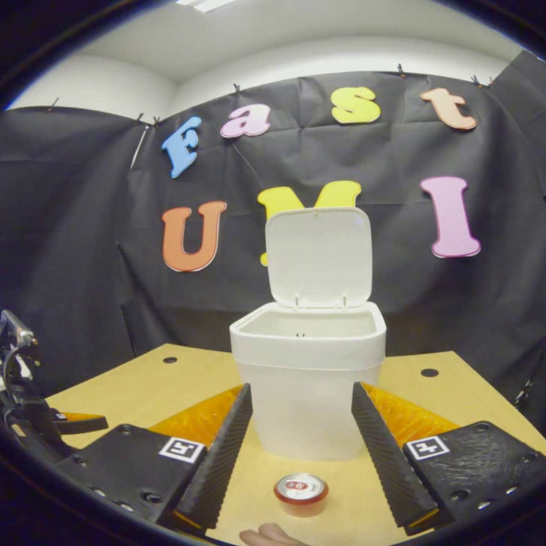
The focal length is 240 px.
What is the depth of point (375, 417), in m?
0.097
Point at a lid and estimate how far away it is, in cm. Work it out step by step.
Pixel: (318, 237)
Edges: (267, 260), (371, 255)
Span in the image = √((371 − 267)² + (260 − 255)²) = 104 px
True span ≈ 19.6 cm
Depth = focal length × true span / span in the image = 240 × 19.6 / 104 = 45.2 cm
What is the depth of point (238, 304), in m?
0.860
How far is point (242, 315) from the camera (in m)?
0.857
